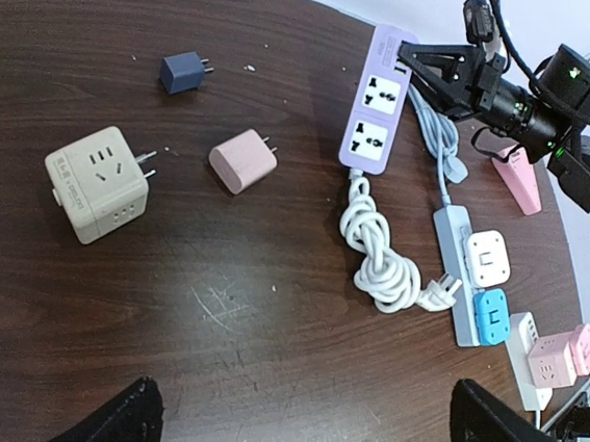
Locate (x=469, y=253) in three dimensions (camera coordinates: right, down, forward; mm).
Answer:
(203, 37, 371)

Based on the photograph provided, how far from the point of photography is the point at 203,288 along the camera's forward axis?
267 mm

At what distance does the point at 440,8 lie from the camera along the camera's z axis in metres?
0.509

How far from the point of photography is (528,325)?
16.14 inches

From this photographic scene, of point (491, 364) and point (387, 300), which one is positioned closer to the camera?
point (387, 300)

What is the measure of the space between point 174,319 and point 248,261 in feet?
0.259

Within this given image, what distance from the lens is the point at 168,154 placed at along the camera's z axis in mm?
288

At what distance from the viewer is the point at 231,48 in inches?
14.09

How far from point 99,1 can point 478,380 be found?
64.2 cm

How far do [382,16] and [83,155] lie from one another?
1.748 feet

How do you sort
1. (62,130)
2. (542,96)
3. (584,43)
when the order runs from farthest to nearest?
(584,43) → (542,96) → (62,130)

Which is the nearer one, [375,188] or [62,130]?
[62,130]

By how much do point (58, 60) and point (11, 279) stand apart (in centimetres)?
20.6

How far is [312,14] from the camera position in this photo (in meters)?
0.448

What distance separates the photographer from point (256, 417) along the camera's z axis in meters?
0.251

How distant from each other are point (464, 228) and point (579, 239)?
0.511m

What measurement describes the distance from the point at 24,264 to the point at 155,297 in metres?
0.107

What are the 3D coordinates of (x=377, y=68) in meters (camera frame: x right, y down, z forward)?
(0.080, -0.151, 0.317)

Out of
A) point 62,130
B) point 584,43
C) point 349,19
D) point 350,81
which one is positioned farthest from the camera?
point 584,43

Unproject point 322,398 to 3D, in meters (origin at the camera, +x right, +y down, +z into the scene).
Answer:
(0.023, 0.156, 0.280)

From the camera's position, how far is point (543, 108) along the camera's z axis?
0.972 feet

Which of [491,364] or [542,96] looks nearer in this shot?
[542,96]

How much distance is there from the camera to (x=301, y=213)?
0.331 m
